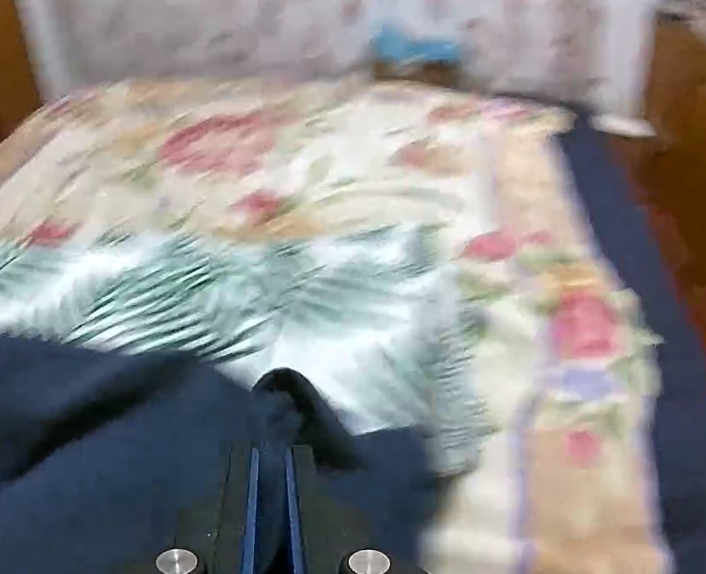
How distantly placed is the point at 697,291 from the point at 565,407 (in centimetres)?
113.9

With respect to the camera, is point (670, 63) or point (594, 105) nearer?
point (670, 63)

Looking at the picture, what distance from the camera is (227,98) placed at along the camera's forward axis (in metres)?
1.30

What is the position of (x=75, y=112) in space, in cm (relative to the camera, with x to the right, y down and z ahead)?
(-74.6, -50.1, 126.8)

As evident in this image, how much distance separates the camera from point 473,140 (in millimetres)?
1109

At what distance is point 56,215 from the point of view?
2.813 feet

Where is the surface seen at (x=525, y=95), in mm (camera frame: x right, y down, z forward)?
(660, -715, 1829)

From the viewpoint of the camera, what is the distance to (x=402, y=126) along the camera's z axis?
1.15 metres

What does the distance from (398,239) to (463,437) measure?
34.8cm

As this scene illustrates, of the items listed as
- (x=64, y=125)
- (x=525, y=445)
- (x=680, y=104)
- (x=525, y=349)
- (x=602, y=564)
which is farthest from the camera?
(x=680, y=104)

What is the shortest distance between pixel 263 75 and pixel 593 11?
4.206ft

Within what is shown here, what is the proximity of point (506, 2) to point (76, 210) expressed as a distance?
1572mm

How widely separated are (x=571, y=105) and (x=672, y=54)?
468mm

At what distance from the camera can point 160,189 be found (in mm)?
931

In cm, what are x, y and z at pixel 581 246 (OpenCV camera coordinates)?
(37.9, -7.1, 81.9)

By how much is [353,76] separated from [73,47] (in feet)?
3.97

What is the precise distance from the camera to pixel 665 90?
5.118 feet

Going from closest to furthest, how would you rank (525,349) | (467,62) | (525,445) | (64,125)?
1. (525,445)
2. (525,349)
3. (64,125)
4. (467,62)

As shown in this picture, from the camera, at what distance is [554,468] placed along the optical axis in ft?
1.65

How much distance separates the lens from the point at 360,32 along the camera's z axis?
1805 millimetres

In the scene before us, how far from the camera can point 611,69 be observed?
1716 mm

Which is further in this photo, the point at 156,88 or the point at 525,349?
the point at 156,88

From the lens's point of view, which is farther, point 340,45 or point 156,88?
point 340,45
